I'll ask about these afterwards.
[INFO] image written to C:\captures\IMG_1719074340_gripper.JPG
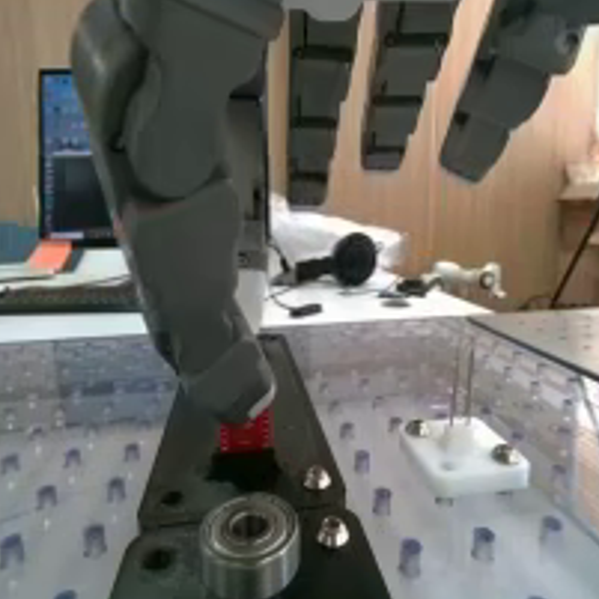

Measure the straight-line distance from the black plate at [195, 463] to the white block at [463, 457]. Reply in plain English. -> It's about 10.3 cm.
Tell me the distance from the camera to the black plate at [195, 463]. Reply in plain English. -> 15.6 cm, roughly.
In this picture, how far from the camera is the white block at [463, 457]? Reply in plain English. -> Its depth is about 15.6 cm.
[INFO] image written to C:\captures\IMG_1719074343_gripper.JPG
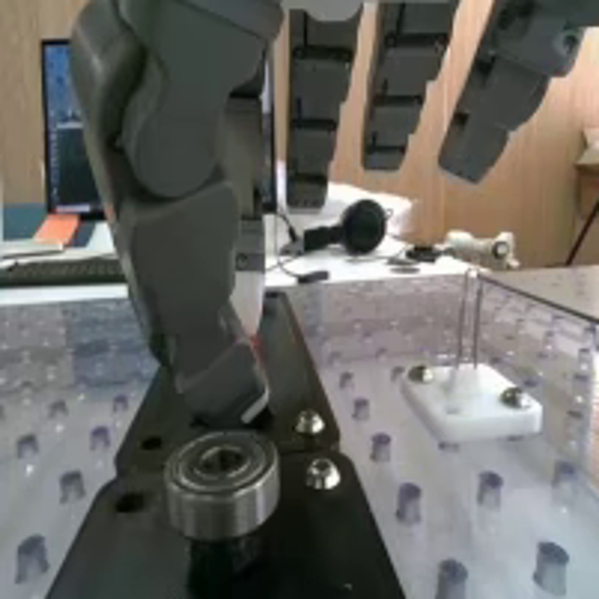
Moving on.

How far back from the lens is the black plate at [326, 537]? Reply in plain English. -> Looks like 8.9 cm.
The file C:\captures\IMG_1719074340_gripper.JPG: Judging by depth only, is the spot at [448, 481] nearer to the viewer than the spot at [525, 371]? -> yes
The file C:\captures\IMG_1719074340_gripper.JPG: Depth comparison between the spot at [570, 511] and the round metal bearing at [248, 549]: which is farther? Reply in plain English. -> The spot at [570, 511] is the more distant one.
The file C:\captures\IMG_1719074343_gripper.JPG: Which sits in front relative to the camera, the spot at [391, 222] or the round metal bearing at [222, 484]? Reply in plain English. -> The round metal bearing at [222, 484] sits closer.
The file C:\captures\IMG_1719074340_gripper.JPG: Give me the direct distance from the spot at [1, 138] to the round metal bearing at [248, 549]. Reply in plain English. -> It comes to 291.3 cm.
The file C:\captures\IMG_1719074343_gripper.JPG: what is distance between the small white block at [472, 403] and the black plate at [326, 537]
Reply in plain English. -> roughly 7.8 cm
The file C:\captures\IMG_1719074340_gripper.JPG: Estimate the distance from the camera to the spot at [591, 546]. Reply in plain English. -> The camera is 12.4 cm from the spot at [591, 546].
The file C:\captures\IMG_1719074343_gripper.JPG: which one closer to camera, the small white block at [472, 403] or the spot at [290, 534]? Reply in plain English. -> Looks like the spot at [290, 534].
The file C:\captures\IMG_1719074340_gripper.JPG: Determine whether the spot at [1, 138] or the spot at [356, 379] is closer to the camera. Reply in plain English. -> The nearer one is the spot at [356, 379].
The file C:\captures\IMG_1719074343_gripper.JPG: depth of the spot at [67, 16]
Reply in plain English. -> Estimated at 230.0 cm.
